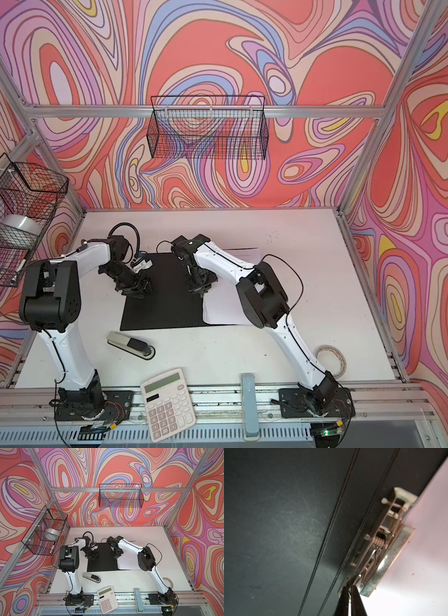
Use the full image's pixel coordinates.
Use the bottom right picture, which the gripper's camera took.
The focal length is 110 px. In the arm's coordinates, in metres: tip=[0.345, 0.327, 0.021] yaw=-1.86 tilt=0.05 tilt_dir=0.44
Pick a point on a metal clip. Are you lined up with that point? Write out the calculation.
Metal clip: pixel (381, 546)
Going straight down, the gripper lands at: (348, 584)
Error right in the picture ≈ 0.024 m
Error up in the picture ≈ 0.041 m
Picture right, in the arm's axes = (cos(yaw), sin(yaw)) = (cos(-1.86), sin(-1.86)) = (-0.285, -0.958)
Picture up, in the arm's axes = (-sin(yaw), cos(yaw)) = (0.958, -0.285)
Move = error right * picture right + error up * picture up = 0.024 * (-0.285, -0.958) + 0.041 * (0.958, -0.285) = (0.032, -0.035) m
New position = tip + move = (0.345, 0.327) + (0.032, -0.035) = (0.377, 0.292) m
Distance to move = sqrt(0.032^2 + (-0.035)^2) = 0.047 m
Lined up (within 0.02 m)? 0.047 >= 0.02, so no
